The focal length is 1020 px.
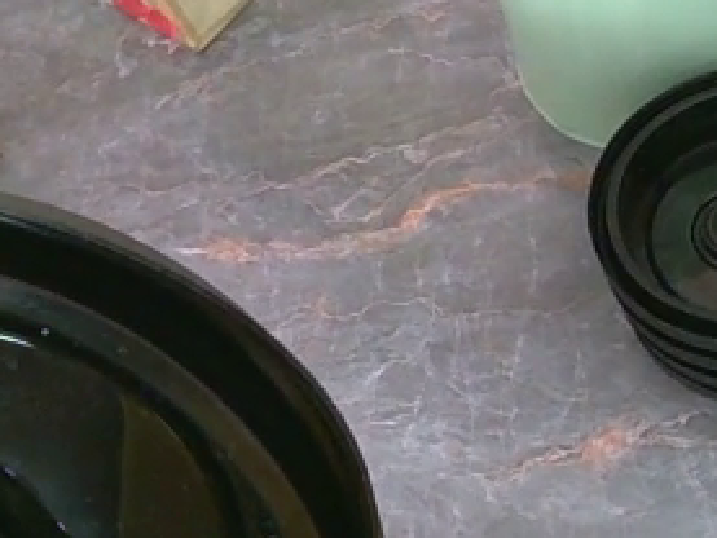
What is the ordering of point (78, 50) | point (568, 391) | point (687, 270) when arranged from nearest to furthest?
point (687, 270), point (568, 391), point (78, 50)

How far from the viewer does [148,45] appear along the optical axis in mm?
475

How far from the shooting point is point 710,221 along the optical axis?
0.292 m

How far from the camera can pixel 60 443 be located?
0.320 feet

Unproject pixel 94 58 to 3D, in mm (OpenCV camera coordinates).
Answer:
(-127, -101, 482)

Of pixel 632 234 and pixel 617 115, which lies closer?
pixel 632 234

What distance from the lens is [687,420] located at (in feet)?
1.017

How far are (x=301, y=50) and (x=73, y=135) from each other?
0.113 metres

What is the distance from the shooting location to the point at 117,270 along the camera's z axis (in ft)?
0.264

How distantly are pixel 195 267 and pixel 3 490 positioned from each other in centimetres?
30.4

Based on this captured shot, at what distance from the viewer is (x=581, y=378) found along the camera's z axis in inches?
12.88

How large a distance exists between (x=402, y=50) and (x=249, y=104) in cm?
7.0

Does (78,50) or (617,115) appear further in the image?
(78,50)

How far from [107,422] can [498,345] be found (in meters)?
0.256

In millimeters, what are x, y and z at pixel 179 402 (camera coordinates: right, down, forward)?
(-14, 11, 82)

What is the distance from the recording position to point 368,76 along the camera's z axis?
0.420 meters

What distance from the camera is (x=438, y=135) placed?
1.291 ft

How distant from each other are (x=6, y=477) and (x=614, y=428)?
9.71 inches

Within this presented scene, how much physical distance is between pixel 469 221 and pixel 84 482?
281mm

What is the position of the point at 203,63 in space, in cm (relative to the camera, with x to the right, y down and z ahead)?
(-7.0, -9.3, 45.6)

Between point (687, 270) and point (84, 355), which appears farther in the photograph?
point (687, 270)

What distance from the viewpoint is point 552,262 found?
351 mm

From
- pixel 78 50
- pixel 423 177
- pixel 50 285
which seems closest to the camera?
pixel 50 285
